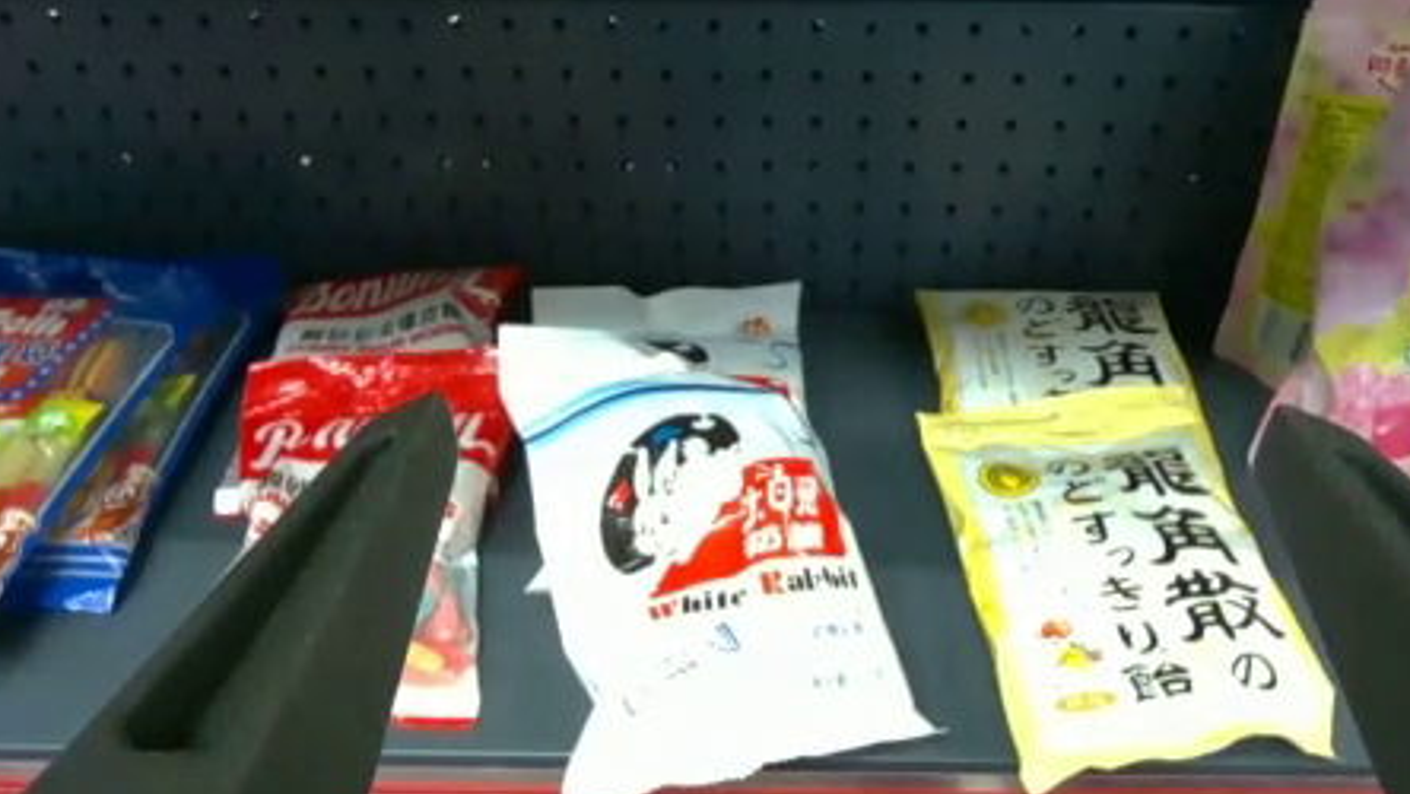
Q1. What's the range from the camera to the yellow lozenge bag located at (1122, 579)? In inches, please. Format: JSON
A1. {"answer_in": 14.5}

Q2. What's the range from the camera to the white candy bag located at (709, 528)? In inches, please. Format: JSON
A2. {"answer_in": 14.0}

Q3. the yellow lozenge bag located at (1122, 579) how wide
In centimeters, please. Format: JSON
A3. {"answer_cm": 10.7}

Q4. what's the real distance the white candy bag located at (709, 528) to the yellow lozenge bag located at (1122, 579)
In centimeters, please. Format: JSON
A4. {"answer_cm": 14.6}

